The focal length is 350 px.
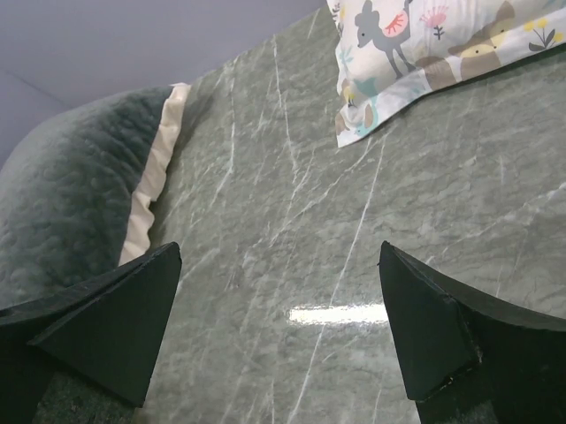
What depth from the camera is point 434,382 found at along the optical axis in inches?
3.61

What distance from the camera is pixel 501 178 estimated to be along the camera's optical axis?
12.29 inches

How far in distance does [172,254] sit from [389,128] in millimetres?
328

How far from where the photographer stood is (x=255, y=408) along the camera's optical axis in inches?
14.71

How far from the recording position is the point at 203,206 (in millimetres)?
555

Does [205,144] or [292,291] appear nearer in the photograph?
[292,291]

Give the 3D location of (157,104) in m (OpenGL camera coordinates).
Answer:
(-0.236, 0.188, -0.616)

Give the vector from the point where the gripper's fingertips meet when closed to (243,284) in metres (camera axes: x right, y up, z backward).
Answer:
(-0.055, -0.078, -0.298)

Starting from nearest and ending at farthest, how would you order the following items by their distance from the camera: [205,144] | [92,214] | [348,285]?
[348,285] < [92,214] < [205,144]

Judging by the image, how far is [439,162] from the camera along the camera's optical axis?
0.35 metres

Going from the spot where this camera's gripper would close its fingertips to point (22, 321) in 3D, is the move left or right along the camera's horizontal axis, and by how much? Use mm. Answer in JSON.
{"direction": "left", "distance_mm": 47}

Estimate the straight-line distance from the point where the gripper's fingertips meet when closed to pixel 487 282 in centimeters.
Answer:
22.6

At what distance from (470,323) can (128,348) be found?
9.4cm

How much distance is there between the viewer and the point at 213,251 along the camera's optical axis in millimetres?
503

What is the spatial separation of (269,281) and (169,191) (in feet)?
1.01

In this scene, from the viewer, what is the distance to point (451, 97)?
370 mm

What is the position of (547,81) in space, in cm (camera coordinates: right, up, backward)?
(23.9, 12.0, -31.9)

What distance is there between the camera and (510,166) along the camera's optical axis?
1.024 ft

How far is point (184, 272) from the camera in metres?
0.53

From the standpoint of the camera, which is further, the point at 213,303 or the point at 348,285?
the point at 213,303

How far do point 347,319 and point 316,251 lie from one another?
0.280 ft

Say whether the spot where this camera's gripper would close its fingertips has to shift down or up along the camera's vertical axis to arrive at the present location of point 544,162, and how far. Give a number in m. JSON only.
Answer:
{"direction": "up", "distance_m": 0.060}

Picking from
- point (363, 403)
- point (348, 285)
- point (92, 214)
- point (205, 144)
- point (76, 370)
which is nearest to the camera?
point (76, 370)

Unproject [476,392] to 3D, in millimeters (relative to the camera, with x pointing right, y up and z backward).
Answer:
(39, -38, -71)

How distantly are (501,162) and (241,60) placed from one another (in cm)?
49.9

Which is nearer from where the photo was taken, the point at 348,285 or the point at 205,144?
the point at 348,285

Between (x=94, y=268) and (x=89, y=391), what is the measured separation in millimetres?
507
